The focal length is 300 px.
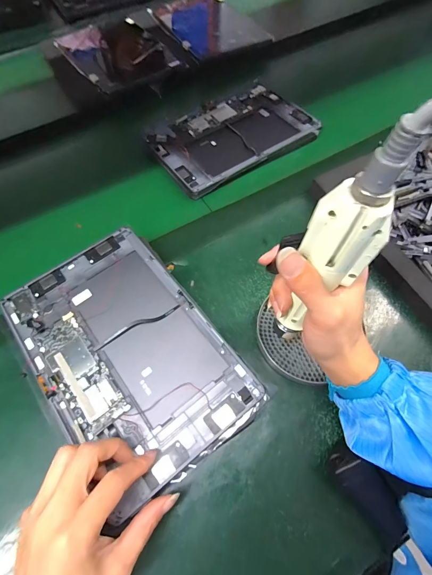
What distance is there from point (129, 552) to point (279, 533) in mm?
127

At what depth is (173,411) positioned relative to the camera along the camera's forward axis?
0.281 m

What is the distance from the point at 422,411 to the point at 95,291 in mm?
323

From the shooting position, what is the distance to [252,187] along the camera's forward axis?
1.426 feet

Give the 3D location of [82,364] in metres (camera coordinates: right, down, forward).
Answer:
(-0.134, 0.077, 0.300)

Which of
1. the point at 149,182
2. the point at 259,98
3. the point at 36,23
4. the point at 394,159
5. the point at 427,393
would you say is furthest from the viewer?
the point at 36,23

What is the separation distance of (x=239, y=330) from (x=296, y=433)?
4.65 inches

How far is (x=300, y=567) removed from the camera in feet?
0.816

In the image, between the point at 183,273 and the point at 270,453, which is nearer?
the point at 270,453

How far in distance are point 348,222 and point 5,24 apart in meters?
1.021

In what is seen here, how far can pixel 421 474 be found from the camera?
0.206m

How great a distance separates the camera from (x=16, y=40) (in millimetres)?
763

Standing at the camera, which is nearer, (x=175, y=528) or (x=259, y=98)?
(x=175, y=528)

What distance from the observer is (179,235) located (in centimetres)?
40.1

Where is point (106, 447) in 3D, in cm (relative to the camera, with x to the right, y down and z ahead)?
(-8.5, 12.3, 23.1)

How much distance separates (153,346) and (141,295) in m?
0.060

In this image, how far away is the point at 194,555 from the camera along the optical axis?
0.251 metres

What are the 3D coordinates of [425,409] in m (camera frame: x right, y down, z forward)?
(0.152, 0.089, 0.217)

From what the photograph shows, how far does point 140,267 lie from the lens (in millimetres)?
348

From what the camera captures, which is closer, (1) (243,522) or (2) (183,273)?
(1) (243,522)

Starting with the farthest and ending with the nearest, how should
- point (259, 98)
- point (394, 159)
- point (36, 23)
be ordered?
point (36, 23), point (259, 98), point (394, 159)

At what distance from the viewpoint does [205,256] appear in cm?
38.7

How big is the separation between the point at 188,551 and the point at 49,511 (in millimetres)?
126
